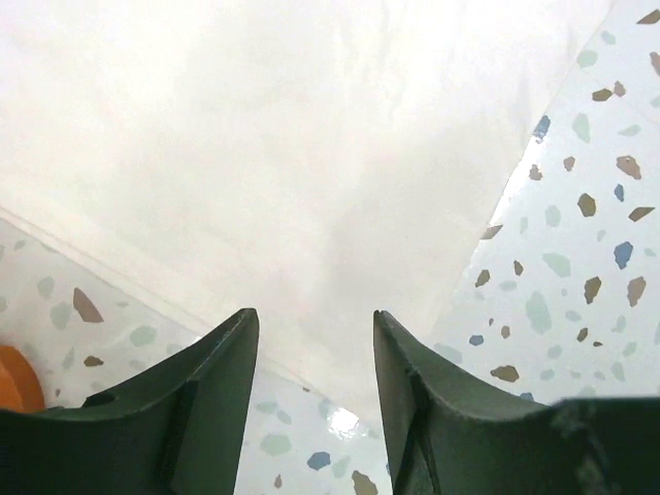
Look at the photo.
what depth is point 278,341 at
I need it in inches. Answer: roughly 10.5 inches
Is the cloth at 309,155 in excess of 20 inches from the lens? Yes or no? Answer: no
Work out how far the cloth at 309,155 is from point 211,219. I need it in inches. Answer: roughly 3.0 inches
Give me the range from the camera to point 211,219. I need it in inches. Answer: roughly 10.4 inches
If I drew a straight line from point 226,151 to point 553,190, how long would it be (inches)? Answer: roughly 8.7 inches
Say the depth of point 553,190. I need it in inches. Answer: roughly 10.6 inches
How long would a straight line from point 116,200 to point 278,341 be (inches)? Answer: roughly 5.6 inches
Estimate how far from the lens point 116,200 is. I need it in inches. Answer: roughly 10.3 inches
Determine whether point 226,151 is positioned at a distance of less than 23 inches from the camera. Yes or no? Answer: yes
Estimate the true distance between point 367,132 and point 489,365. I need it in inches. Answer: roughly 7.0 inches
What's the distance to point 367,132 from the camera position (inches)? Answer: roughly 10.4 inches
